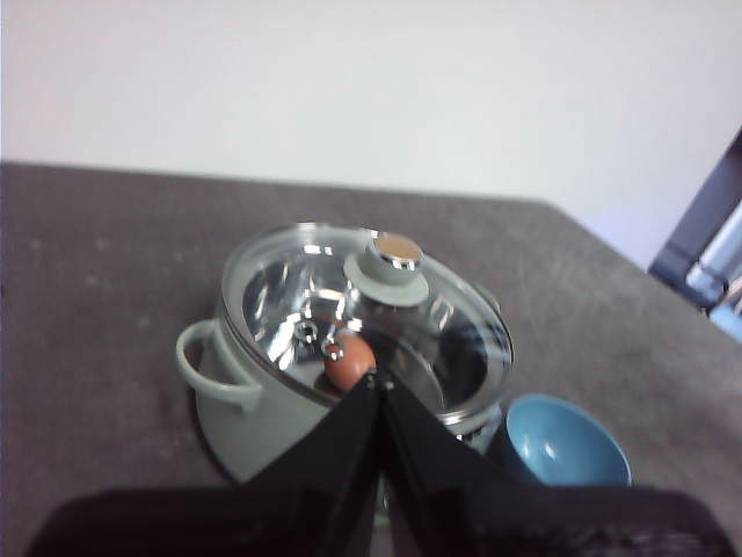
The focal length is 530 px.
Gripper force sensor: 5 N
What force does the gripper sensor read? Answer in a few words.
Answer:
5 N
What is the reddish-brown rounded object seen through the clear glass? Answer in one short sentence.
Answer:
It looks like an egg.
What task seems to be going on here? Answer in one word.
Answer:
Cooking
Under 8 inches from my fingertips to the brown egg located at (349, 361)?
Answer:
no
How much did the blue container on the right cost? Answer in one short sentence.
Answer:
I can't tell its price from the photo.
